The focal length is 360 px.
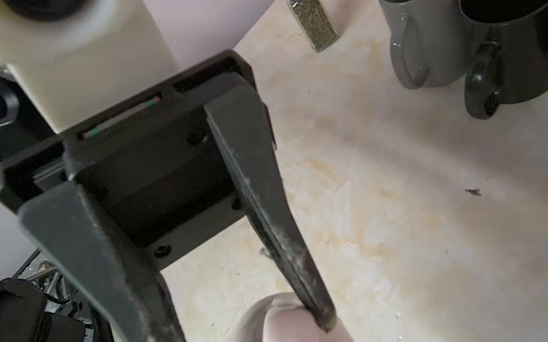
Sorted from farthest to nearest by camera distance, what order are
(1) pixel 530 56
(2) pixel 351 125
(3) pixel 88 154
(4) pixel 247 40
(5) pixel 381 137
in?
(4) pixel 247 40
(2) pixel 351 125
(5) pixel 381 137
(1) pixel 530 56
(3) pixel 88 154

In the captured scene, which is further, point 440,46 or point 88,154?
point 440,46

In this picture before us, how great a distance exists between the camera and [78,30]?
0.091m

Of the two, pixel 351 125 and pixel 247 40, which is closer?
pixel 351 125

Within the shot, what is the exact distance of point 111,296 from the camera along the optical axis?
104mm

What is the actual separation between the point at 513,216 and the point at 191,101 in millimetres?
287

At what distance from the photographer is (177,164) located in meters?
0.140

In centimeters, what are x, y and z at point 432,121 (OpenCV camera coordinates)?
(17.3, -5.0, 37.7)

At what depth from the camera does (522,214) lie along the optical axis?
286 mm

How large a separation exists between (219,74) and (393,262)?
0.253 meters

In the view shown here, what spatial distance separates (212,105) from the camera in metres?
0.129

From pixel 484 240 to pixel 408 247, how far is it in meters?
0.065

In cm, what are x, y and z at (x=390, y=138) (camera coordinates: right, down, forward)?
(13.3, -3.5, 39.9)

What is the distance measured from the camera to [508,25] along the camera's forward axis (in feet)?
0.891

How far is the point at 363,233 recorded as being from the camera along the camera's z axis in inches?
14.14

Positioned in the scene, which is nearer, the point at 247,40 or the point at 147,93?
the point at 147,93

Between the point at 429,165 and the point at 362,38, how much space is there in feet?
0.772

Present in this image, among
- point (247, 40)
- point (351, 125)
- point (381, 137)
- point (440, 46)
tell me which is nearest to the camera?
point (440, 46)

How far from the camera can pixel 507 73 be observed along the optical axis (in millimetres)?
310

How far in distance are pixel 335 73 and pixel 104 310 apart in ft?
1.496

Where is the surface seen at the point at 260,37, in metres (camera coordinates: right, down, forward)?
(-0.024, -0.234, 0.670)

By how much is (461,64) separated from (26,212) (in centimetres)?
39.8

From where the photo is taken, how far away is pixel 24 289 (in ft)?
1.429
